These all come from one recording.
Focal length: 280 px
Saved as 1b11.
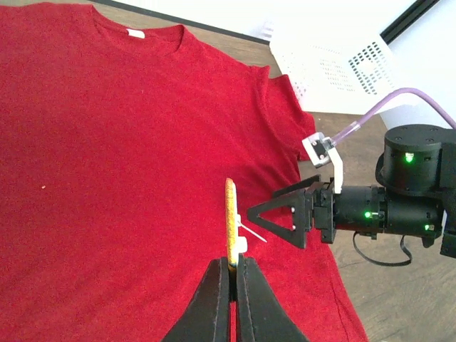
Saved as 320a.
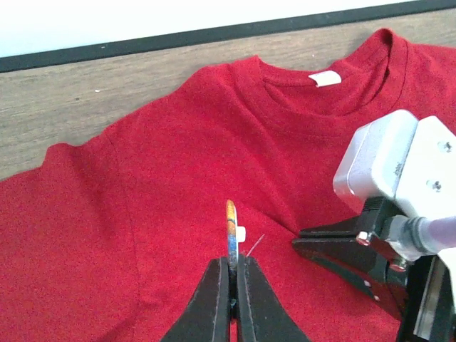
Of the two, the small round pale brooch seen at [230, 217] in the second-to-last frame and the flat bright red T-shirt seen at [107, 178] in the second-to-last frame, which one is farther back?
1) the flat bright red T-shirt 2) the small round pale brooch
1
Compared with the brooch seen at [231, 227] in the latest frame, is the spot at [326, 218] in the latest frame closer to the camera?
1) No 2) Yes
1
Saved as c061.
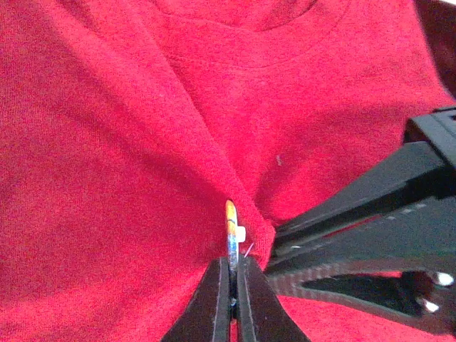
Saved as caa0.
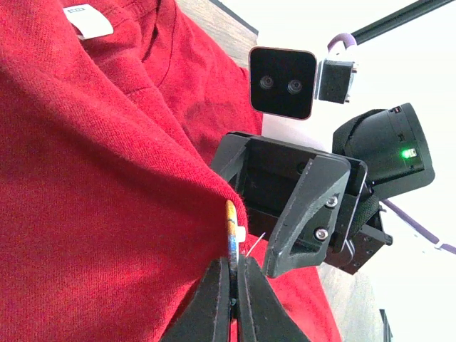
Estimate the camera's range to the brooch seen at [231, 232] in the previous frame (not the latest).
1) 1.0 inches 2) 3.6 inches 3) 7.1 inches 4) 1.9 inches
2
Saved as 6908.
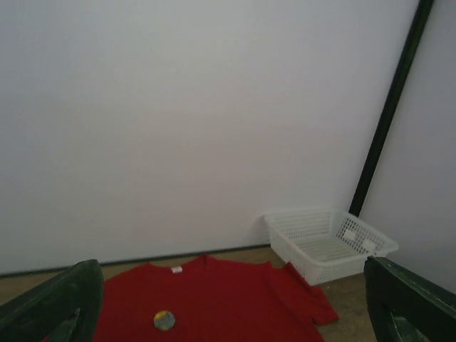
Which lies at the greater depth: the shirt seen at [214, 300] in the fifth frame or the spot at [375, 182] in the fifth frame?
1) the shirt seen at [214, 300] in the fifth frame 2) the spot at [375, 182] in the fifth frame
2
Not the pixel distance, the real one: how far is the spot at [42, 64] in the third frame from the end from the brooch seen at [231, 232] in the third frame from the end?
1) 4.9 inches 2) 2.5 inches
1
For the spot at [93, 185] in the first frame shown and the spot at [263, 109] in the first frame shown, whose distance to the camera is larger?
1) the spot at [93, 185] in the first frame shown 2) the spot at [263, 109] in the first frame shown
2
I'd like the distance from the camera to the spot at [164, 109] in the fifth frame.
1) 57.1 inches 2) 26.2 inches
2
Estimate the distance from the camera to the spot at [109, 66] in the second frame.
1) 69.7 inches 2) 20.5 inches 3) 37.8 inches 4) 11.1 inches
4
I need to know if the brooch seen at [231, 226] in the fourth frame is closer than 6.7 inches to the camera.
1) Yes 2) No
1
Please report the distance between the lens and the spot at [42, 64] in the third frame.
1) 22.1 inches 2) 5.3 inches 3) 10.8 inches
2
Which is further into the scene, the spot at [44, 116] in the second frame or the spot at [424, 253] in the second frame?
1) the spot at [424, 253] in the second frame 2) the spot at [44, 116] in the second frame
2
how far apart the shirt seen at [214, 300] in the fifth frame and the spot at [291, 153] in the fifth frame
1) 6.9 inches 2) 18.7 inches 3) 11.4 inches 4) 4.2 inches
2
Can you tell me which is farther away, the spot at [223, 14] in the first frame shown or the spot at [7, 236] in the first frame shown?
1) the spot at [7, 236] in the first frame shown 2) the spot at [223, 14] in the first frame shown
2
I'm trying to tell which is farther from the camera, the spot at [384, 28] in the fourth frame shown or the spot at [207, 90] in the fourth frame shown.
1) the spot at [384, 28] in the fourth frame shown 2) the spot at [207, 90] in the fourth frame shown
1
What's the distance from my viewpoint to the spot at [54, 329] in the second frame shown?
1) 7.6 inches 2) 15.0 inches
1
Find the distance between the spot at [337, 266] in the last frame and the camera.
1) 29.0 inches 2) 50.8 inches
1
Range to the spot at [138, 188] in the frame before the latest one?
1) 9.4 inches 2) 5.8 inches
2
